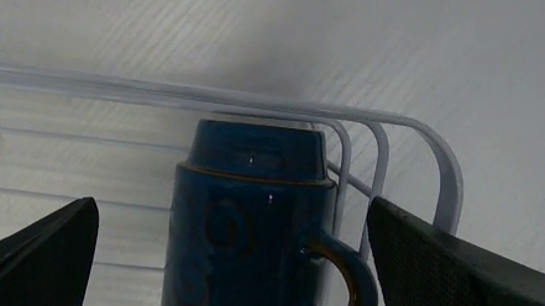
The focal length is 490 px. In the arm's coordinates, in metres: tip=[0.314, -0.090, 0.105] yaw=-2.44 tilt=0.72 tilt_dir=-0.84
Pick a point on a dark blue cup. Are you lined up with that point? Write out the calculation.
Dark blue cup: pixel (255, 190)
Going straight down, the gripper lands at: (230, 188)
Gap right in the image ≈ 0.008 m
Gap up in the image ≈ 0.000 m
Image right, in the arm's axes = (cos(yaw), sin(yaw)) = (cos(-2.44), sin(-2.44)) = (-0.764, -0.645)
Image up, in the arm's axes = (-sin(yaw), cos(yaw)) = (0.645, -0.764)
Move = gap right × image right + gap up × image up = 0.008 × (-0.764, -0.645) + 0.000 × (0.645, -0.764) = (-0.006, -0.005) m
Target = tip + move = (0.314, -0.090) + (-0.006, -0.005) = (0.308, -0.095) m
Length of the move = √((-0.006)² + (-0.005)²) = 0.008 m
Lined up (within 0.02 m)? 0.008 < 0.02, so yes
